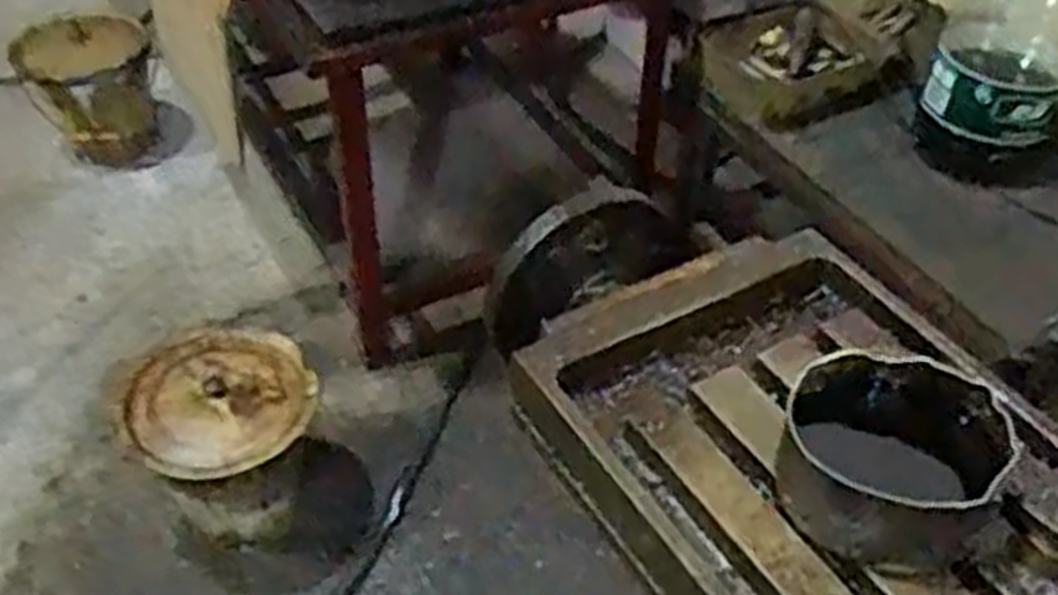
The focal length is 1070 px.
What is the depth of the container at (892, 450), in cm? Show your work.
Edge pixels: (776, 453), (1022, 453)
True size ≈ 12.6 cm
Apparent size = 1022 - 776 = 246 px
Depth = focal length × true size / apparent size = 1070 × 12.6 / 246 = 54.8 cm
